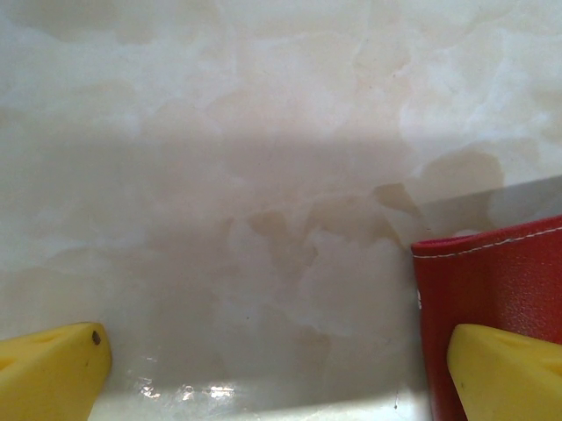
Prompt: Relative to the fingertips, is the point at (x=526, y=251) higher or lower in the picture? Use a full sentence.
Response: The point at (x=526, y=251) is higher in the picture.

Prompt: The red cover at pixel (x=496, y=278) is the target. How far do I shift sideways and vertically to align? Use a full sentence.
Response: For a straight-on approach to the red cover, shift the end effector 6.0 centimeters right and 1.5 centimeters up.

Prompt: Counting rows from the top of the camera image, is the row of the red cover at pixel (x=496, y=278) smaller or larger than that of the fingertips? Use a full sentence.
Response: The row number is smaller for the red cover at pixel (x=496, y=278).

